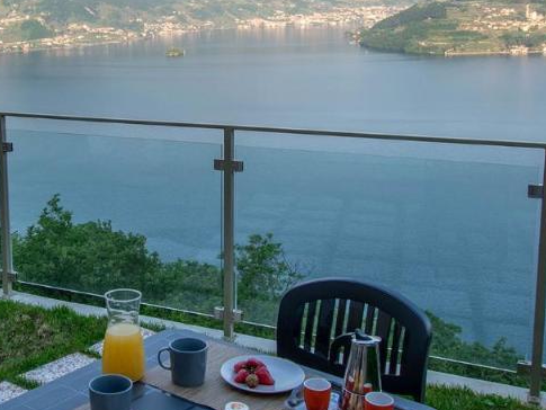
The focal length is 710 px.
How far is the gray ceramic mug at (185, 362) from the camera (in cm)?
177.6
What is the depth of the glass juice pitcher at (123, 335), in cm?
180.8
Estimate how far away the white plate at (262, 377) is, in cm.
178.7
